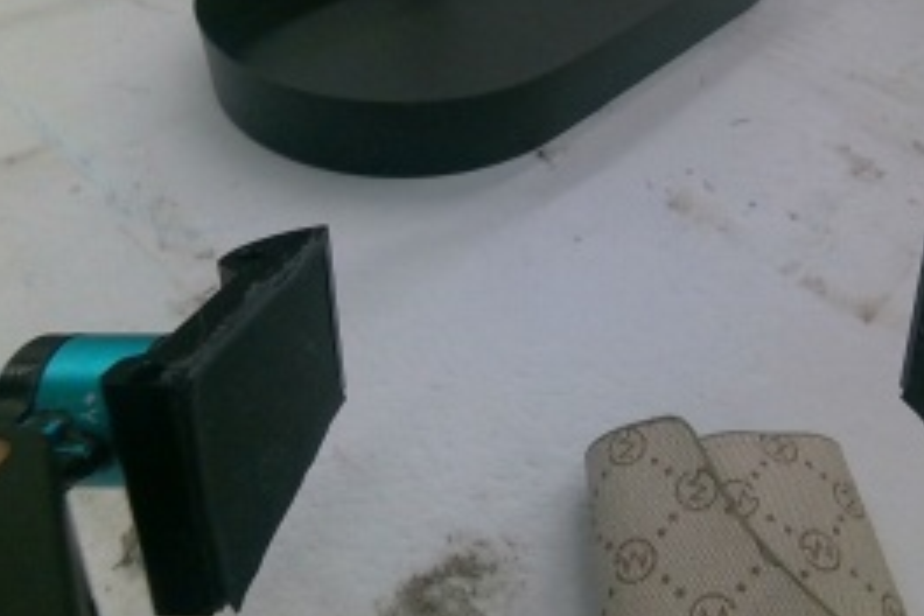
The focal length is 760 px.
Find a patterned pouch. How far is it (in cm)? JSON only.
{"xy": [750, 572], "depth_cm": 13.9}
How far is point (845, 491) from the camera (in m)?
0.16
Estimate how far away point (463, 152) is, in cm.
25.8
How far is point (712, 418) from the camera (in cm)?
19.9
